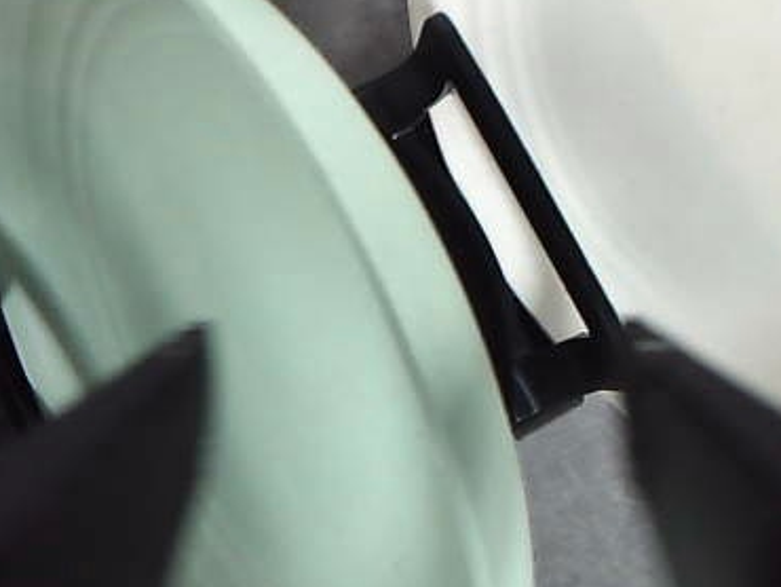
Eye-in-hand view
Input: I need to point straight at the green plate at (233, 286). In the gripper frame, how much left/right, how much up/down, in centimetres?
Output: left: 4.0 and down: 3.0
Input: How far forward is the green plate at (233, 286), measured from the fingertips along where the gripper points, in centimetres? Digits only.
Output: 7.5
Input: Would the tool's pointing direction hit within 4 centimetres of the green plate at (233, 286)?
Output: no
